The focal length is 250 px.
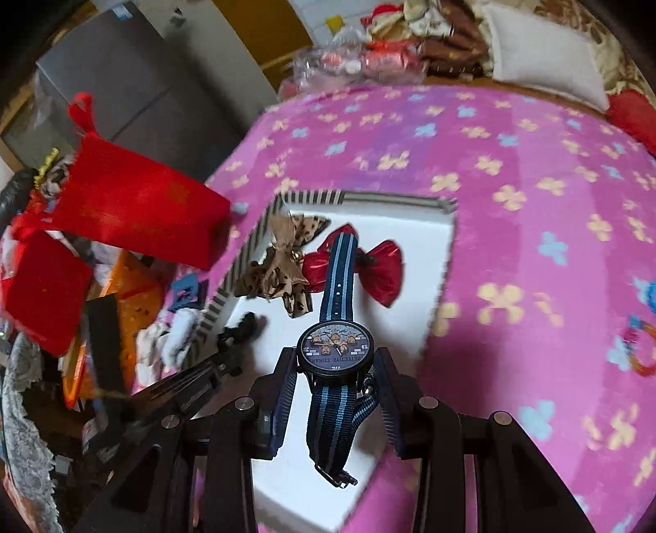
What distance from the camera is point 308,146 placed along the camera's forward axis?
0.420m

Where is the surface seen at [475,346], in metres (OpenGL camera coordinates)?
(0.118, -0.044, -0.177)

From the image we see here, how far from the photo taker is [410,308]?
0.212 meters

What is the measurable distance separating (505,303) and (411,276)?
3.63 inches

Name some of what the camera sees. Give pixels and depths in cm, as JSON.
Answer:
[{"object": "watch", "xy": [335, 349], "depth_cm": 11.1}]

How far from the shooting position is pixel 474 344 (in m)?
0.178

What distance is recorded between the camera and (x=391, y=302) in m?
0.219

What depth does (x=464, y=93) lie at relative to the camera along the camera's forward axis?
1.151ft

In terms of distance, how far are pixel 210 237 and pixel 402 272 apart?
0.905 ft

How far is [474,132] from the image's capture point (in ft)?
0.938

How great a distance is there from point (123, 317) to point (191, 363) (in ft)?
0.635

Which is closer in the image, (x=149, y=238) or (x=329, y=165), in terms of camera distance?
(x=149, y=238)

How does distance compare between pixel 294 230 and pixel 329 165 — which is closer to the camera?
pixel 294 230

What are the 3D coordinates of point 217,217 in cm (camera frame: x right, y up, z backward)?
(-16.6, 10.8, -33.5)

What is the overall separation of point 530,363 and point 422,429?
157 mm

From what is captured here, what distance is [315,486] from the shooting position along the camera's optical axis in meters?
0.168

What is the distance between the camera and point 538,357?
14.8cm

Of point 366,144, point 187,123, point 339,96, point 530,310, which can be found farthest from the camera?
point 187,123
